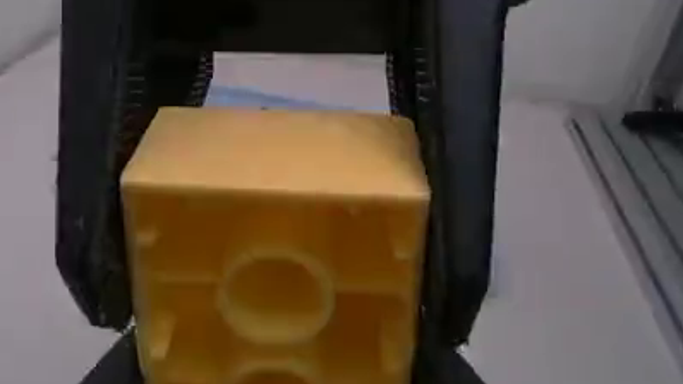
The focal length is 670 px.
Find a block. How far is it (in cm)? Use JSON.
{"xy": [277, 331], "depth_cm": 7.2}
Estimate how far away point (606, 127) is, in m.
0.842
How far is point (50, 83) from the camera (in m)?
0.770
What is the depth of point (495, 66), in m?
0.073
